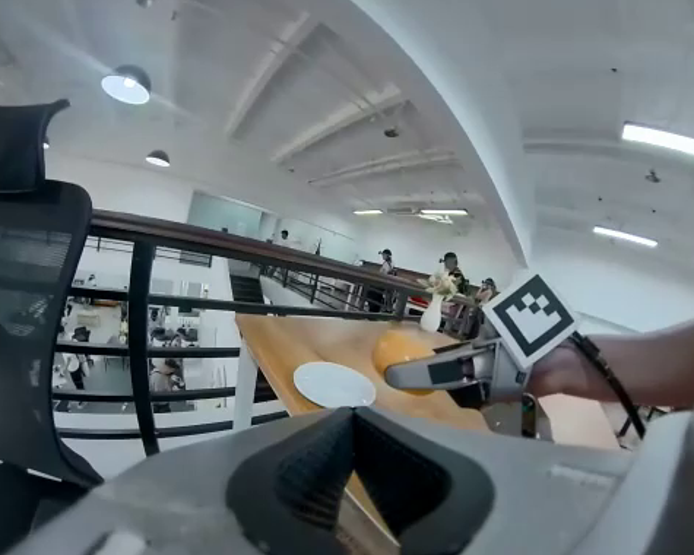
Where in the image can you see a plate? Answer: column 336, row 384
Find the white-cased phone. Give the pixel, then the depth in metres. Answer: No white-cased phone in view.
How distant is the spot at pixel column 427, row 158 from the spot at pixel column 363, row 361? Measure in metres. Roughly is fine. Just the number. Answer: 4.0
